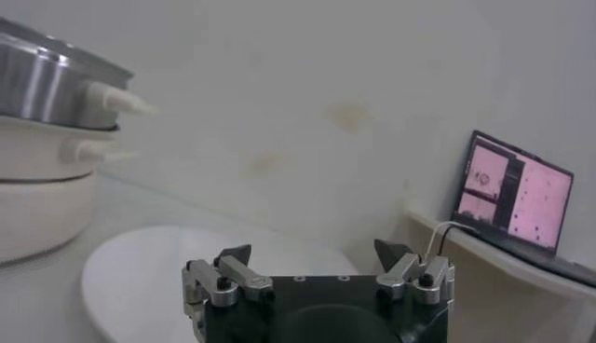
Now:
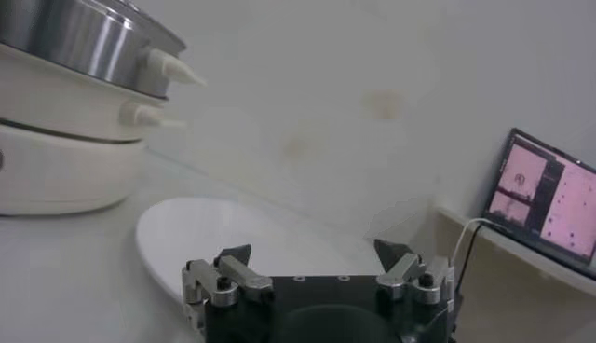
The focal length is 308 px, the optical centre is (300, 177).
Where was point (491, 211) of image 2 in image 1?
[459, 212]
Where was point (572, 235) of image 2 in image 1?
[537, 228]
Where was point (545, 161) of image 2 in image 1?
[506, 160]
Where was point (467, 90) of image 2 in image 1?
[427, 97]
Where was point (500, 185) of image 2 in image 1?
[467, 186]
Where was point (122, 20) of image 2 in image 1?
[56, 59]
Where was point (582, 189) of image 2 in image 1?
[542, 184]
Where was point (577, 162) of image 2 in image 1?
[535, 158]
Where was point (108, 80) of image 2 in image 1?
[43, 120]
